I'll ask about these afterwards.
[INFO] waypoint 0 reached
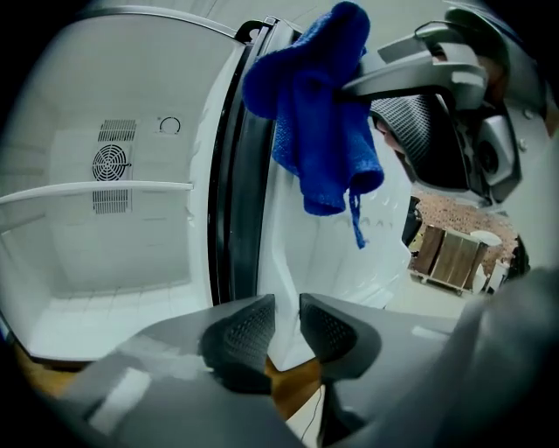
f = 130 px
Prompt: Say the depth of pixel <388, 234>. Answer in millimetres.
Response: 268 millimeters

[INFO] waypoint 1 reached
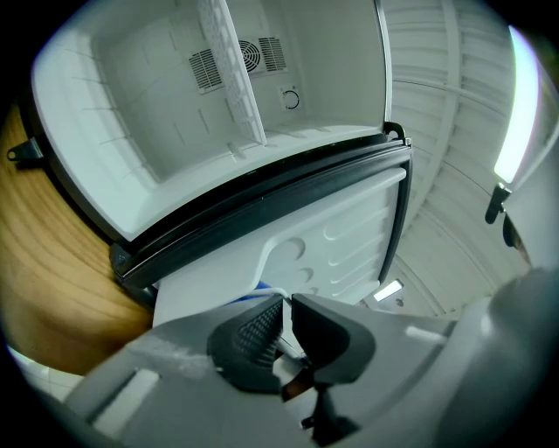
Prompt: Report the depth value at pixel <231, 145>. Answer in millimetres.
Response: 206 millimeters

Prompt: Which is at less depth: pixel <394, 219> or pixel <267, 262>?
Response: pixel <267, 262>

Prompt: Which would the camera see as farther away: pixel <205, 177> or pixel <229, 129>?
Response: pixel <229, 129>

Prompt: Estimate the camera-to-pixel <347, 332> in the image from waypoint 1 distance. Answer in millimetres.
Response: 53 millimeters

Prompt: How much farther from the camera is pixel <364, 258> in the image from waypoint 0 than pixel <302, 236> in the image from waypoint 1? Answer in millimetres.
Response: 77 millimeters

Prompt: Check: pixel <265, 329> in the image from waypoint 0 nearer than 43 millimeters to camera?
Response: no

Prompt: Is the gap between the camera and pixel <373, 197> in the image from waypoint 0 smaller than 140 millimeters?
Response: no

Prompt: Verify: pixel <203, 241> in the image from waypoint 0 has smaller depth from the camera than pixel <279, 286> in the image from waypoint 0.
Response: no

